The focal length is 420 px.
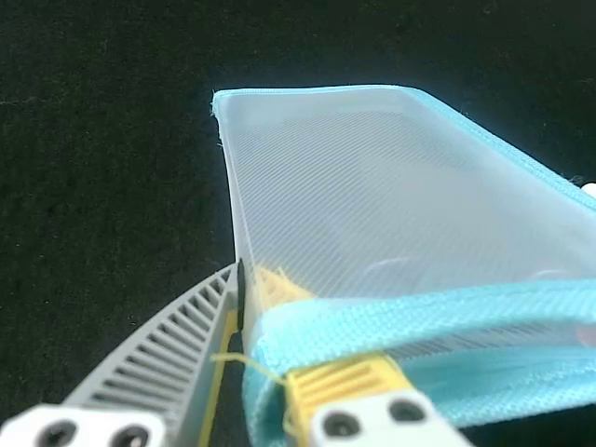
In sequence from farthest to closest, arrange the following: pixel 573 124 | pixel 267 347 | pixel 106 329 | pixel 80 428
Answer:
pixel 573 124 > pixel 106 329 > pixel 267 347 > pixel 80 428

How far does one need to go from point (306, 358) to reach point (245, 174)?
0.539 feet

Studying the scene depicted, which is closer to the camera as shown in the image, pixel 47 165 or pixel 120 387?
pixel 120 387

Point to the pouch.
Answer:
[391, 213]

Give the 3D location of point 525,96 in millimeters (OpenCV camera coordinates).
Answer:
(170, -87, 304)

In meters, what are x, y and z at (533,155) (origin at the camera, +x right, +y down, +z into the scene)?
(0.164, -0.042, 0.284)

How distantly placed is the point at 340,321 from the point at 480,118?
25.0 centimetres

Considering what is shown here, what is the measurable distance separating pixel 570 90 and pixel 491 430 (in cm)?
24.5

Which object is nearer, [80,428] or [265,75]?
[80,428]

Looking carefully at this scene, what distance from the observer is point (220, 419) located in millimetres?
212

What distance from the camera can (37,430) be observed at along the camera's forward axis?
0.07 m

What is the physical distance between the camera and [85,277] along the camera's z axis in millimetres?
232

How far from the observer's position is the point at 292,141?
25.7cm

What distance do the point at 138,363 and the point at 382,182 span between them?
18.0cm

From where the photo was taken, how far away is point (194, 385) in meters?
0.09

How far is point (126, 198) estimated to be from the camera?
250 millimetres

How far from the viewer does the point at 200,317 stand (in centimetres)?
10.6

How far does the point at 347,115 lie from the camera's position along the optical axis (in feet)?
0.90
